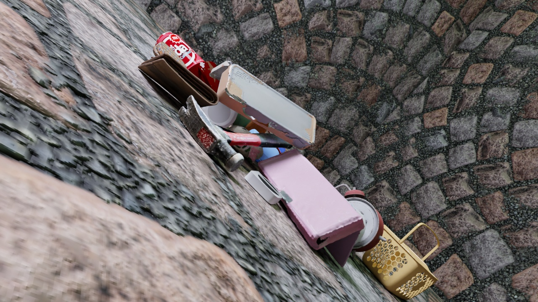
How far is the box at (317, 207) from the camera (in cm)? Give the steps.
Endpoints: (259, 161), (348, 258)
Physical size ≈ 23.3 cm
Apparent size = √((348 − 259)² + (258 − 161)²) = 132 px
Focal length ≈ 390 px
Depth = focal length × physical size / apparent size = 390 × 23.3 / 132 = 68.8 cm
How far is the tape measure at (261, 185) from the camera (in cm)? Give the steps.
Endpoints: (248, 172), (278, 202)
Physical size ≈ 6.8 cm
Apparent size = √((278 − 248)² + (202 − 172)²) = 42 px
Depth = focal length × physical size / apparent size = 390 × 6.8 / 42 = 63.1 cm
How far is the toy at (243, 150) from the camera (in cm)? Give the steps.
Endpoints: (232, 125), (256, 160)
Physical size ≈ 8.5 cm
Apparent size = √((256 − 232)² + (160 − 125)²) = 42 px
Depth = focal length × physical size / apparent size = 390 × 8.5 / 42 = 78.9 cm
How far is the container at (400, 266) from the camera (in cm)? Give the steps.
Endpoints: (364, 251), (433, 251)
Physical size ≈ 16.4 cm
Apparent size = 433 − 364 = 69 px
Depth = focal length × physical size / apparent size = 390 × 16.4 / 69 = 92.7 cm
